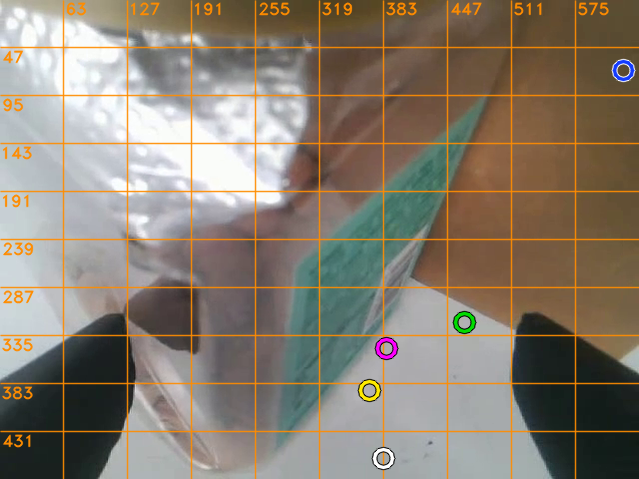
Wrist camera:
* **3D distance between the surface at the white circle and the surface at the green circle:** 62 mm.
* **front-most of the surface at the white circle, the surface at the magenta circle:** The surface at the white circle.
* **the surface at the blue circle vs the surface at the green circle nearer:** The surface at the blue circle.
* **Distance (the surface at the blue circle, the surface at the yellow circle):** 125 mm.
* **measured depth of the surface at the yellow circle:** 175 mm.
